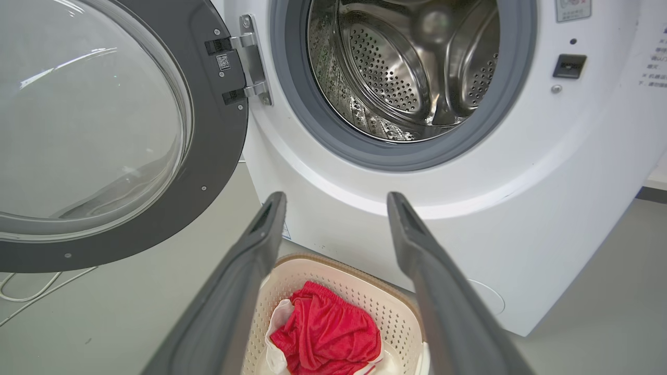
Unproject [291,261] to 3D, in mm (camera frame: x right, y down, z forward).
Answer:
(-78, 150, 505)

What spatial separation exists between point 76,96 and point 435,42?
0.68m

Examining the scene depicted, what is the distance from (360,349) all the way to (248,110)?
47.4 cm

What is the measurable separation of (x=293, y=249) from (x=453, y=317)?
672mm

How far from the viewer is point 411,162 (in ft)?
1.28

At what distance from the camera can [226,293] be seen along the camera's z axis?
0.07 meters

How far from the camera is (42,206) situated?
317 millimetres

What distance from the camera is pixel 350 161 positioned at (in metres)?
0.45

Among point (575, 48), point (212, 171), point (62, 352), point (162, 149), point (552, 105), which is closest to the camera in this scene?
point (575, 48)

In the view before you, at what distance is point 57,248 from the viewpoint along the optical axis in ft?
1.13

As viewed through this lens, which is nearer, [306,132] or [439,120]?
[306,132]

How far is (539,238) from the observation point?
33.4cm

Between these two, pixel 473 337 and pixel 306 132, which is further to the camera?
pixel 306 132

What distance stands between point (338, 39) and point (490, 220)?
0.62 m

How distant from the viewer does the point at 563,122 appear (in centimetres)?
26.4

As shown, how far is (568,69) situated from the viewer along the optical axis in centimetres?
23.9

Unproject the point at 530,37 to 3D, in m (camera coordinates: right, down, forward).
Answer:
(0.196, -0.145, 0.244)

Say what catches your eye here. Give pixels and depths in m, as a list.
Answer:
- white boxy washing machine [521, 182]: 0.314 m
